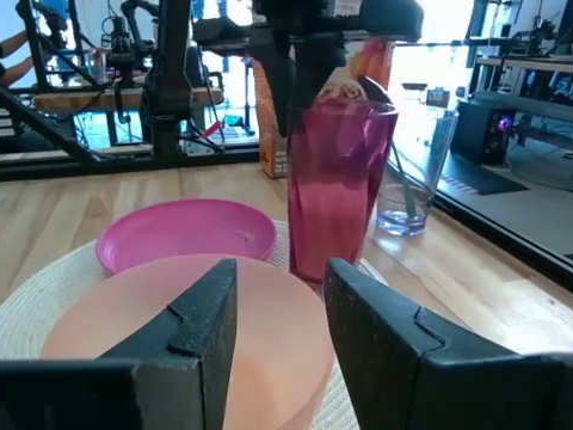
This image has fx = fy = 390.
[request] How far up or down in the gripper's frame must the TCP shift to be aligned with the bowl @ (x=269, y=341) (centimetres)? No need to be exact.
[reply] down: 13 cm
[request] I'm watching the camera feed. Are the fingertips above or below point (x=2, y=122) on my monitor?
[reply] below
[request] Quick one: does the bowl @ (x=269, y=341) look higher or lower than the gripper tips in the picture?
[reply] lower
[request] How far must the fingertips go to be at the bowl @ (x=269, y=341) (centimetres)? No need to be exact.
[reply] 19 cm
